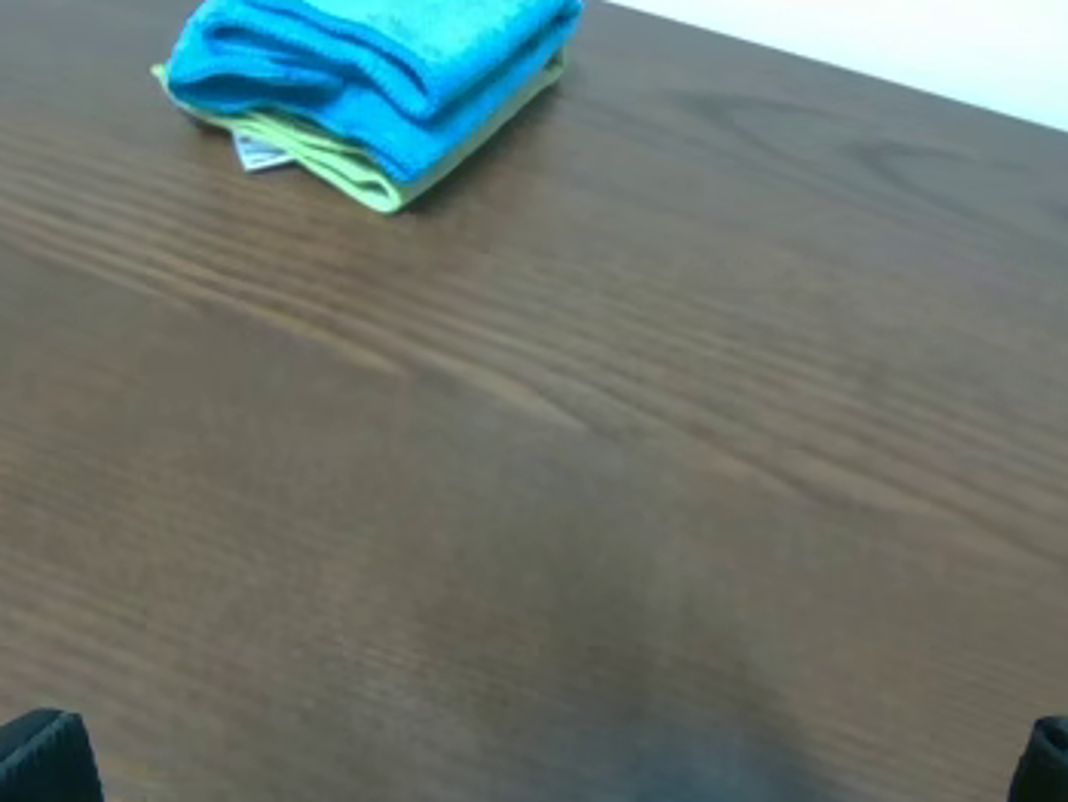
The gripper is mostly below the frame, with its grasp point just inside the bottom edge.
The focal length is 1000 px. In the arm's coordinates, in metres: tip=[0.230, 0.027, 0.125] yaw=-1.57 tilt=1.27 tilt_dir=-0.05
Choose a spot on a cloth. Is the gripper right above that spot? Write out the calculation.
Cloth: pixel (377, 29)
Going straight down, the gripper lands: below the picture
Error right in the picture ~ -0.051 m
Error up in the picture ~ 0.302 m
Picture right, in the arm's axes = (cos(yaw), sin(yaw)) = (cos(-1.57), sin(-1.57)) = (0.001, -1.000)
Picture up, in the arm's axes = (-sin(yaw), cos(yaw)) = (1.000, 0.001)
Move = error right * picture right + error up * picture up = -0.051 * (0.001, -1.000) + 0.302 * (1.000, 0.001) = (0.302, 0.051) m
Goal = tip + move = (0.230, 0.027) + (0.302, 0.051) = (0.532, 0.078) m
Length of the move = sqrt(0.302**2 + 0.051**2) = 0.306 m
Lined up (within 0.02 m)? 0.306 >= 0.02, so no
